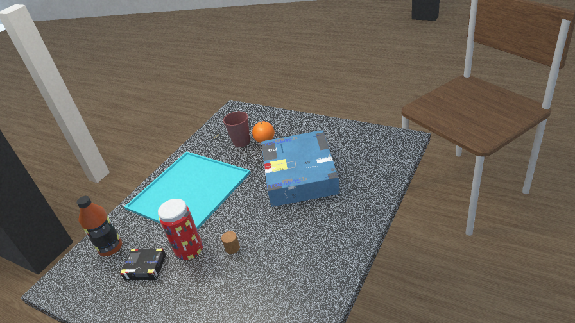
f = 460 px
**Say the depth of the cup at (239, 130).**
approximately 1.42 m

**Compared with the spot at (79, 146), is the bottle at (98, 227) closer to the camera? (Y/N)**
Y

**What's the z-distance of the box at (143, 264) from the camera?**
approximately 1.11 m

